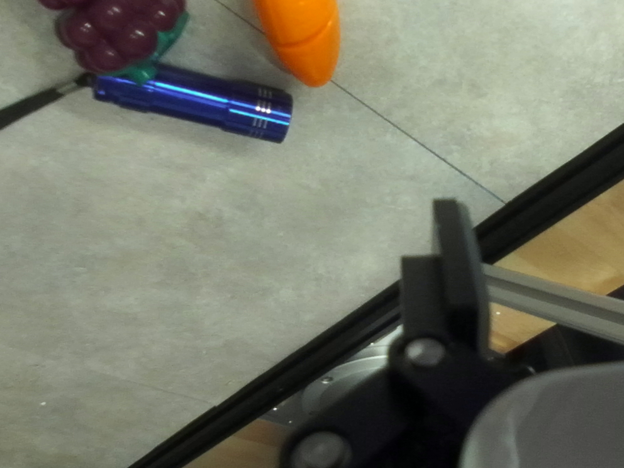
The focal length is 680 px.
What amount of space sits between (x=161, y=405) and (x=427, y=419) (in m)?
0.501

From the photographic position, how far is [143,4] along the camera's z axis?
0.264 metres

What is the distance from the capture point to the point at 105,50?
0.272 meters

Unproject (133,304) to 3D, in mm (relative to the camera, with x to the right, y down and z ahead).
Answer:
(-115, 46, 468)

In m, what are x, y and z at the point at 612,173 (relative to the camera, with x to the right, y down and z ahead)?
(0.174, -0.035, 0.372)

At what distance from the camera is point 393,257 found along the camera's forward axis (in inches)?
17.50

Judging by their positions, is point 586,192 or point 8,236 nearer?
point 586,192

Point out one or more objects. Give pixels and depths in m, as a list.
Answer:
- blue flashlight [211, 103]: 0.322 m

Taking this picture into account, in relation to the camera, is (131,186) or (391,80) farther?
(131,186)

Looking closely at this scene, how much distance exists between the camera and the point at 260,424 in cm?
59.7

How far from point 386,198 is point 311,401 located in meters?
0.222

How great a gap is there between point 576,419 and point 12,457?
2.070ft

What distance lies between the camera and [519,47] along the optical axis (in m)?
0.325

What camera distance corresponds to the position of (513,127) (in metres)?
0.364

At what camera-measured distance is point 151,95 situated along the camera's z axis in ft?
1.034

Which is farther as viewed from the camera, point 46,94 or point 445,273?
point 46,94

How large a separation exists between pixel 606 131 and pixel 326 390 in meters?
0.295

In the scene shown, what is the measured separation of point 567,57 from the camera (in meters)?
0.330
